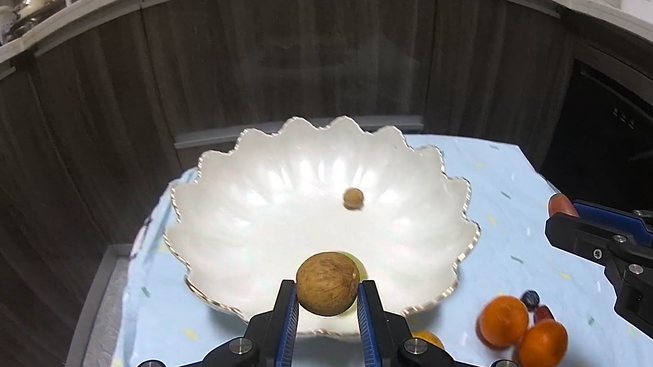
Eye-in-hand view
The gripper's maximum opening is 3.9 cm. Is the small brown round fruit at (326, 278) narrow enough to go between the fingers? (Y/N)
Y
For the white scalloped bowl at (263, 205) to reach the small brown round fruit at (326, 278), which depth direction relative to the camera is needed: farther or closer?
closer
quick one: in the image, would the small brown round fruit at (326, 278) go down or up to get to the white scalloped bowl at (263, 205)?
up
